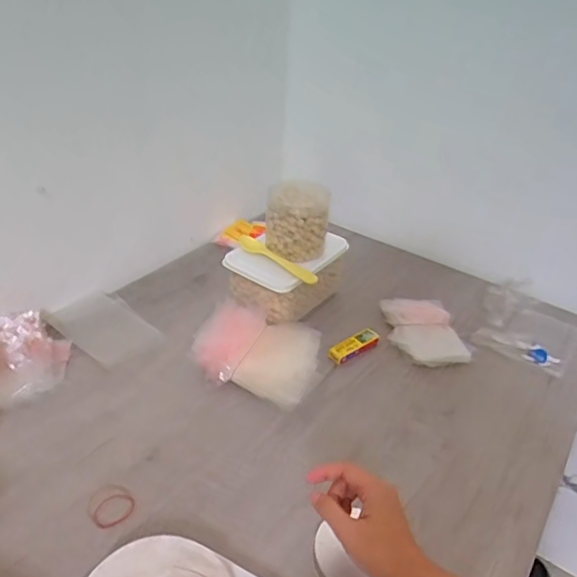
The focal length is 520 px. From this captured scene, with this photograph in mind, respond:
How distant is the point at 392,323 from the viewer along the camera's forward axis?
83.8cm

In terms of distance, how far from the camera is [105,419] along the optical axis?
25.22 inches

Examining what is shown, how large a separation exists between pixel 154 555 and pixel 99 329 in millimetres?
399

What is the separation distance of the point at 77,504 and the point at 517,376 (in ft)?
2.024

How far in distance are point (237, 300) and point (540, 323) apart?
52.4 centimetres

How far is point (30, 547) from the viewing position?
1.696 feet

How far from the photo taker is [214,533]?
0.540 meters

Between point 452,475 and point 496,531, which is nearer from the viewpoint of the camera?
point 496,531

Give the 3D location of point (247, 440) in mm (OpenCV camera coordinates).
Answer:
(-50, 187, 636)

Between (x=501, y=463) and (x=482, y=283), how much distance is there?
0.425m

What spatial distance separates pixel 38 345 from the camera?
0.707 metres

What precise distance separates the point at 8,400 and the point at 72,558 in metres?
0.226

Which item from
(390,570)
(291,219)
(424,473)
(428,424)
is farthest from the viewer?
(291,219)

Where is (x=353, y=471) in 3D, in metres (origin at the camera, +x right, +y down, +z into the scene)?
(0.058, 0.165, 0.465)

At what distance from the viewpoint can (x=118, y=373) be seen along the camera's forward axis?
0.718 metres

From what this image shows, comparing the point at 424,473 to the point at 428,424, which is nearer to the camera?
the point at 424,473

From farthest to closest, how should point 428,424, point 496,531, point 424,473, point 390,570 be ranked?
point 428,424 → point 424,473 → point 496,531 → point 390,570

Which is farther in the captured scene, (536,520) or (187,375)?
(187,375)

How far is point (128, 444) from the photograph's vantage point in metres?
0.613

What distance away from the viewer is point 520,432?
0.685 meters

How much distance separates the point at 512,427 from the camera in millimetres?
690

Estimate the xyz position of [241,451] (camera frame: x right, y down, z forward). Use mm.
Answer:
(-57, 197, 623)

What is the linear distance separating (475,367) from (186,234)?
58.6cm
